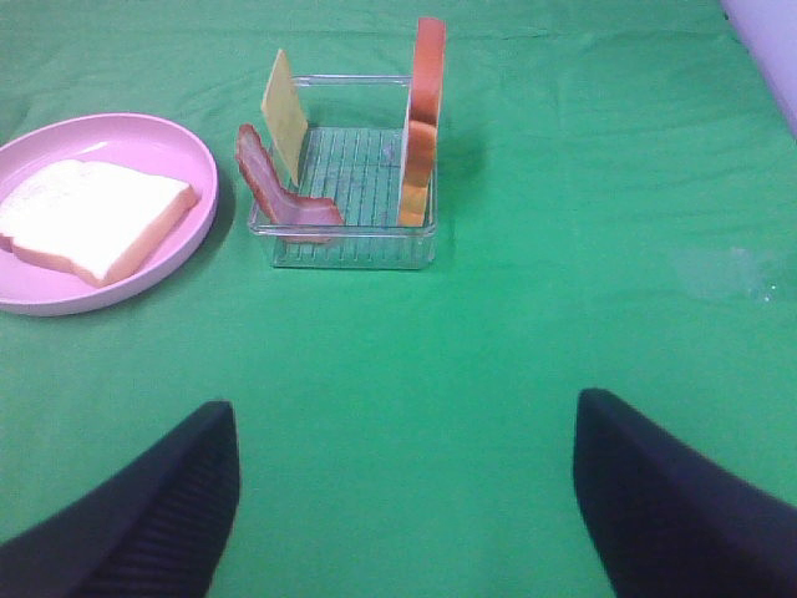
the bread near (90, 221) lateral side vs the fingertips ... left
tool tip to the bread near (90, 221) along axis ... 35.8 centimetres
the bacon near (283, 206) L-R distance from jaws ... left: 8.3 centimetres
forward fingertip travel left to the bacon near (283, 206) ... 37.8 centimetres
